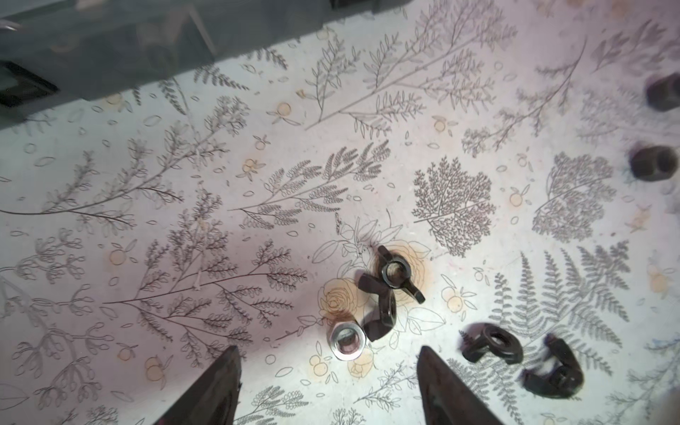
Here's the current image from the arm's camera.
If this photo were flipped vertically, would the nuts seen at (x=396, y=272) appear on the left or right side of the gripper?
right
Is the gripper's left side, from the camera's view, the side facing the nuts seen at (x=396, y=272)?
no
